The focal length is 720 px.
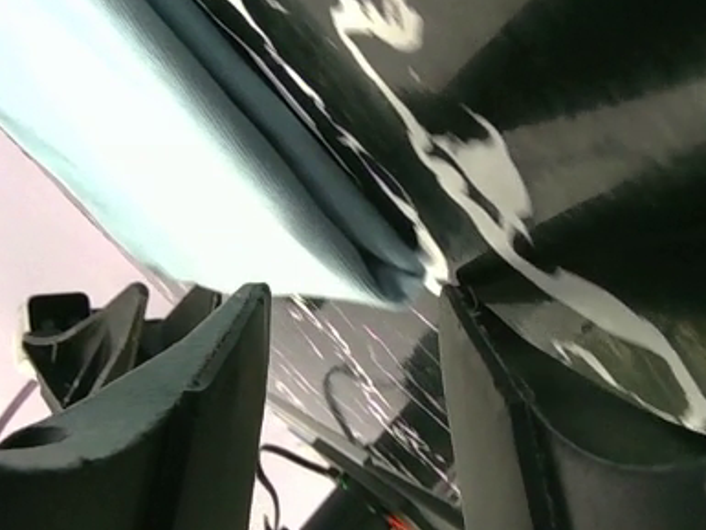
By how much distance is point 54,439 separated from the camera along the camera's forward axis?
3.01 inches

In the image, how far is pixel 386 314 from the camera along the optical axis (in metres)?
0.201

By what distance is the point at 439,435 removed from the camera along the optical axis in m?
0.274

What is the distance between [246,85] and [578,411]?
91 millimetres

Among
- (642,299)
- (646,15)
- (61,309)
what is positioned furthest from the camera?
(61,309)

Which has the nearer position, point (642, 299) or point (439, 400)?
point (642, 299)

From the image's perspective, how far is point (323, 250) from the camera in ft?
0.512

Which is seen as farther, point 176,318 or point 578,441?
point 176,318

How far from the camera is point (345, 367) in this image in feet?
1.001

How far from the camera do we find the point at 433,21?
0.289 ft

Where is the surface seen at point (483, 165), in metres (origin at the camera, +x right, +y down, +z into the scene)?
(0.019, -0.015, 0.105)

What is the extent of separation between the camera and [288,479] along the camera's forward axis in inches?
35.37

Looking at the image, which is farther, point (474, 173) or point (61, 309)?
point (61, 309)

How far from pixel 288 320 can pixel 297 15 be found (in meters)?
0.217

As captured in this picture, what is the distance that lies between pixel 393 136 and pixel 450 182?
12 millimetres

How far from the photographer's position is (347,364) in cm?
29.8

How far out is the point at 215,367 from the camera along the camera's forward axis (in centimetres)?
10.2

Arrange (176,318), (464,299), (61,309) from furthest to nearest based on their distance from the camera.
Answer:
(61,309) → (176,318) → (464,299)

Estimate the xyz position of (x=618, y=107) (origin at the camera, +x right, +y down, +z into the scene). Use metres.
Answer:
(0.029, -0.017, 0.076)

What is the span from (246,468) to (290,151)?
6.2 cm

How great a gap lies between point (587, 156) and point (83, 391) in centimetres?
38.0

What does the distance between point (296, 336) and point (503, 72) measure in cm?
26.0

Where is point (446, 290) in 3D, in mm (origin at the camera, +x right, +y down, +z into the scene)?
(19, 5, 143)
